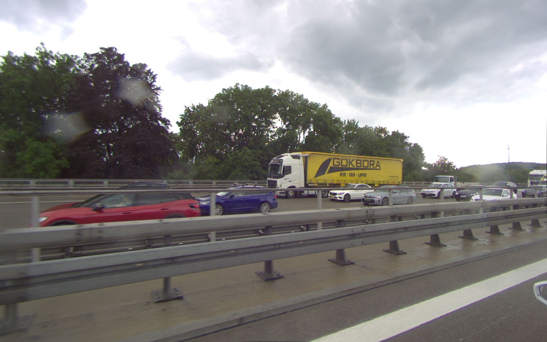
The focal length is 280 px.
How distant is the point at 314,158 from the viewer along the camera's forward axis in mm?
26138

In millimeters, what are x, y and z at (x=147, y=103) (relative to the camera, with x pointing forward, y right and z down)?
(34463, -15785, -8240)

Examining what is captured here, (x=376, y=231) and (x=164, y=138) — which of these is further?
(x=164, y=138)

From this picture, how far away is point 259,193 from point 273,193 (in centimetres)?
91

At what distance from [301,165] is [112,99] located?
23.2 meters

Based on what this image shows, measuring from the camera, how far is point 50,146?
30.6m

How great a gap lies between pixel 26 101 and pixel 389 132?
240 feet

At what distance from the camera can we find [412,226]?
505 cm

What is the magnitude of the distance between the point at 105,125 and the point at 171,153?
8.54m

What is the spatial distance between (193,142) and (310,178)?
34491mm

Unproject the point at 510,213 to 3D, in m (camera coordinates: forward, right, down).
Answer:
(7.15, 5.99, 1.00)

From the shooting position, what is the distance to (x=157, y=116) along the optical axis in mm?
34804

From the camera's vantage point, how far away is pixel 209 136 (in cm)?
4848

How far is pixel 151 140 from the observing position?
107 ft

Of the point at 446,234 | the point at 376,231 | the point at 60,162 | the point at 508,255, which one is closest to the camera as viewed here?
the point at 376,231

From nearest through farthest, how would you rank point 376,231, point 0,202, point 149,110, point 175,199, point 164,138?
point 376,231 → point 175,199 → point 0,202 → point 149,110 → point 164,138

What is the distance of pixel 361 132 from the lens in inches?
2117

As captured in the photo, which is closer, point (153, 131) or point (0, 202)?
point (0, 202)

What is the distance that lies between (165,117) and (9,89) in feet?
55.2

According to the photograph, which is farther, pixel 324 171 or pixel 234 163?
pixel 234 163

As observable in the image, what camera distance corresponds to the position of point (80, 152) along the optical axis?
36608mm

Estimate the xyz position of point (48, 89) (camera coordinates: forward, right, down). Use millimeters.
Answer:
(32979, -26720, -9387)

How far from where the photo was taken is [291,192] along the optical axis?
2498cm
